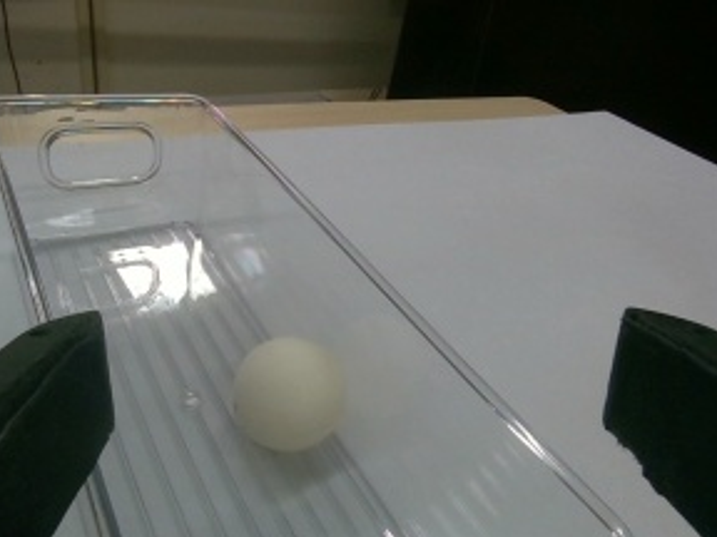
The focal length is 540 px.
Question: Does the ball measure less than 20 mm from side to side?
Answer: no

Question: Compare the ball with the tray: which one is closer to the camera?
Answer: the ball

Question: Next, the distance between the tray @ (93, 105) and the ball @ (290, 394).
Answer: approximately 164 mm

